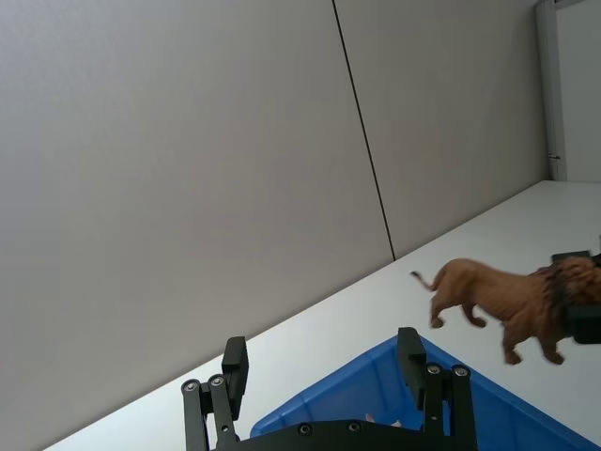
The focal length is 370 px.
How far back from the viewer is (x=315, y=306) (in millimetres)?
589

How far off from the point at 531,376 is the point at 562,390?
2.7 centimetres

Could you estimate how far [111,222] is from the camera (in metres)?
0.45

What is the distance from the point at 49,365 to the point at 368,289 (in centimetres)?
44.1

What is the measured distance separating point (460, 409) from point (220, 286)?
0.43 meters

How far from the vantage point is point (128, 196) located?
458mm

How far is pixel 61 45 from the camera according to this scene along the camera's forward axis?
40.8cm

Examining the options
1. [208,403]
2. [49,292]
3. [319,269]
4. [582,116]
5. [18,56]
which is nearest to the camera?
[208,403]

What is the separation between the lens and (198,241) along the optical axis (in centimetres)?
50.6

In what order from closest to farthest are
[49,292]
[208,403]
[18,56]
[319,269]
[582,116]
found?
1. [208,403]
2. [18,56]
3. [49,292]
4. [319,269]
5. [582,116]

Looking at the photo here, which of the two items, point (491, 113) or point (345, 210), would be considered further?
point (491, 113)

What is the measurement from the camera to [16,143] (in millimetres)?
403

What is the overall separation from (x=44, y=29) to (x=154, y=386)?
1.498 feet

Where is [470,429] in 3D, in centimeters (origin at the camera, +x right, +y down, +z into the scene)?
(6.1, 7.6, 13.3)

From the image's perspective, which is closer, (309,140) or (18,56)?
(18,56)

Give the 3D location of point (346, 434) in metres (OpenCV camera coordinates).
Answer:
(0.016, 0.074, 0.127)

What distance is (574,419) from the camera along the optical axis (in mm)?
305

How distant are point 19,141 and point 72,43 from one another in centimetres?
12.4

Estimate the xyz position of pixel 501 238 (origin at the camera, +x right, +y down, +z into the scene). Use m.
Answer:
(0.339, 0.031, 0.624)

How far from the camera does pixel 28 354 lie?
43.2cm

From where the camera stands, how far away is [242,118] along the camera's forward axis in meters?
0.51

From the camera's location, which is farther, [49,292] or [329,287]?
[329,287]

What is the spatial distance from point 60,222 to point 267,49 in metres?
0.34
